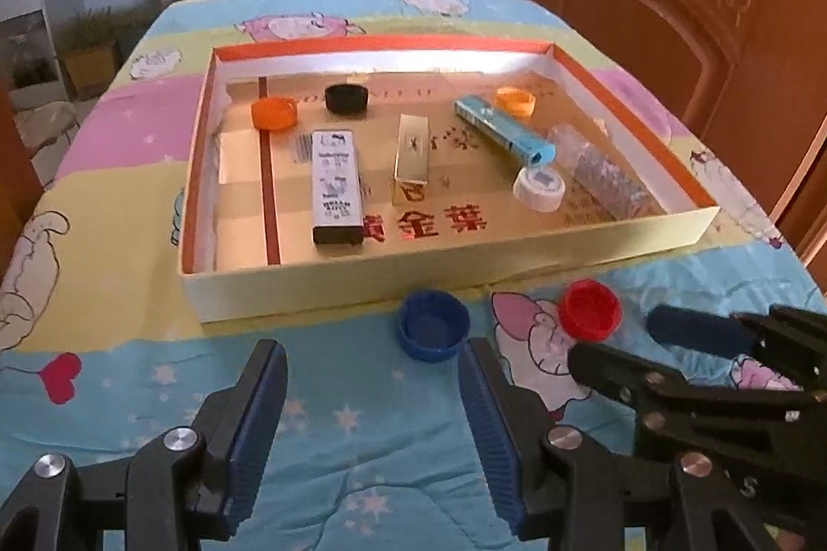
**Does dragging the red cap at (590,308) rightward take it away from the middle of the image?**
Yes.

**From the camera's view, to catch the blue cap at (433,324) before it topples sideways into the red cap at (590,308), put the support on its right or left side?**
Right.

